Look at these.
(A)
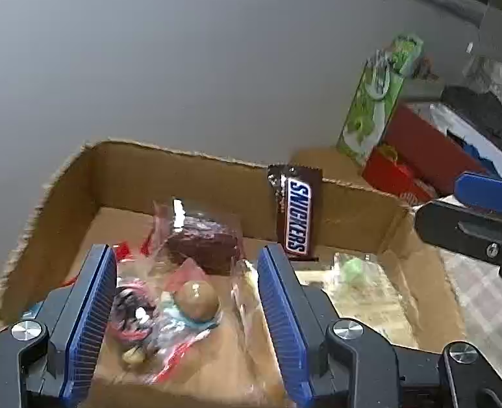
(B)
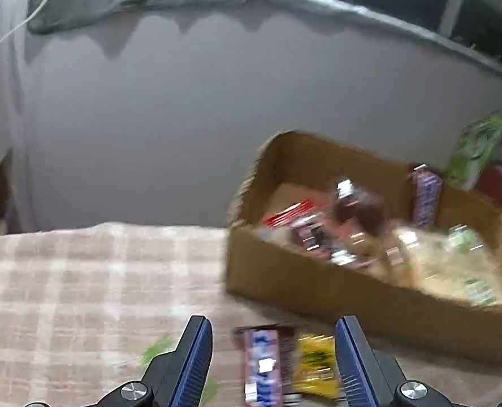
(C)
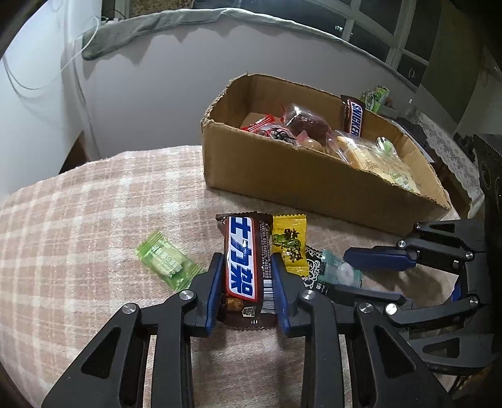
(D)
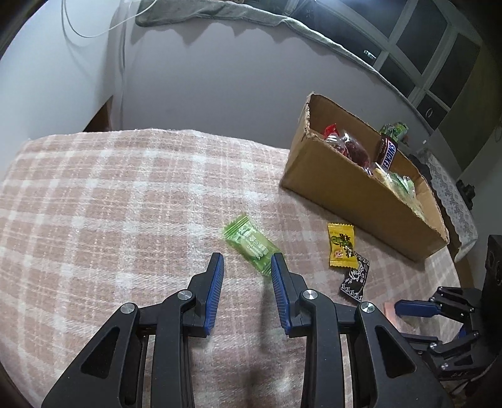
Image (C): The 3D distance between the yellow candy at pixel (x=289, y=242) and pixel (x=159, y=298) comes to 3.8in.
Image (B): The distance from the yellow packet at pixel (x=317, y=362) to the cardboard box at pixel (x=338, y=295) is 1.8in.
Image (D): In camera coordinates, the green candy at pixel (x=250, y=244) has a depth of 5.4in.
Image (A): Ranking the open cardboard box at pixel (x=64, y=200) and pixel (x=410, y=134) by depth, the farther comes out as pixel (x=410, y=134).
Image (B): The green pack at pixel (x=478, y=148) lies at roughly 30.9in from the camera.
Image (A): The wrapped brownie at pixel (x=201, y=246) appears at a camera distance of 10.5in.
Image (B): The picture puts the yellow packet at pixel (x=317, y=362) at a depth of 7.9in.
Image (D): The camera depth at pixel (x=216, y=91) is 20.3in.
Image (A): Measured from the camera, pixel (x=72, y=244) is 10.0in away.
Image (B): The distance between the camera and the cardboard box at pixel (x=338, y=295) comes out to 8.4in.
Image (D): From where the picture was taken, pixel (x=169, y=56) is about 15.2in away.
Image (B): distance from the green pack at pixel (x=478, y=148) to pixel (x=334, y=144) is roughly 27.5in
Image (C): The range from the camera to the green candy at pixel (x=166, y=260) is 4.6in.
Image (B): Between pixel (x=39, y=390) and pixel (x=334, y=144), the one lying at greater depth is pixel (x=334, y=144).
